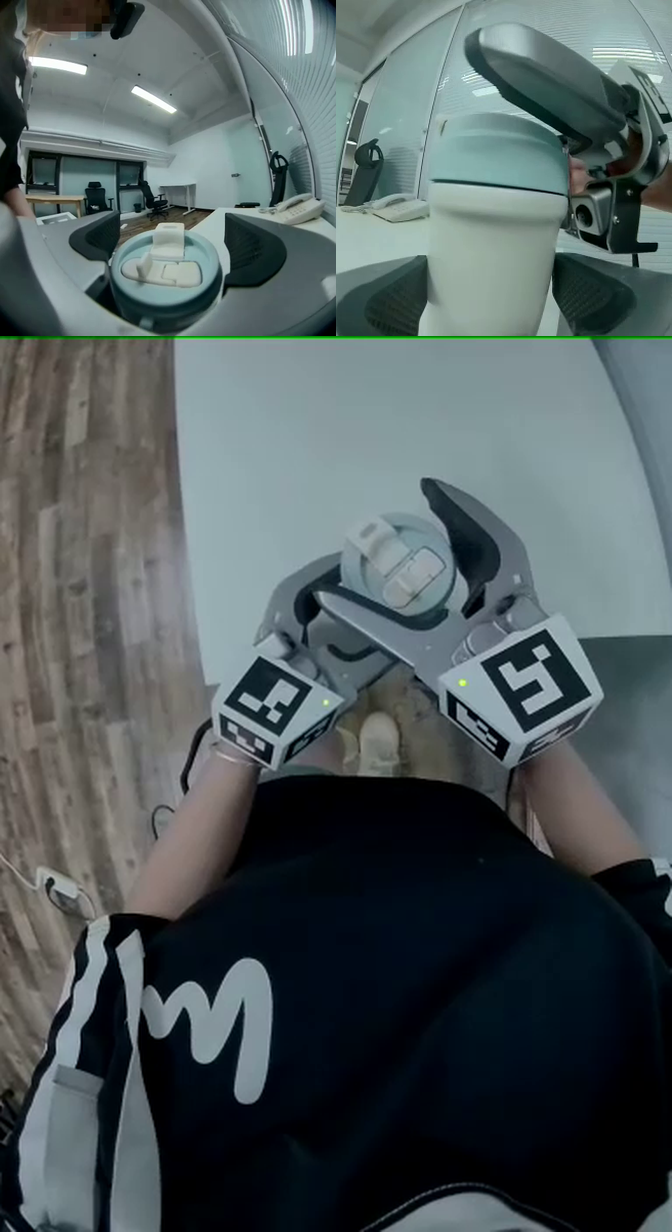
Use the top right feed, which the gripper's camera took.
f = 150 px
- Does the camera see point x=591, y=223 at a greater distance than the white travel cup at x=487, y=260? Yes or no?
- Yes.
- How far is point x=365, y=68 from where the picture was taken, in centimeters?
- Approx. 175.9 cm.
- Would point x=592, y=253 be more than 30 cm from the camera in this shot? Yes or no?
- Yes.
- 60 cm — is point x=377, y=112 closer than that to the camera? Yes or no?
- No.
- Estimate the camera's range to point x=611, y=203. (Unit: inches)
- Approx. 3.7 in.
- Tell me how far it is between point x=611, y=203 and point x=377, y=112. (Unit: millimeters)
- Approx. 1663 mm.
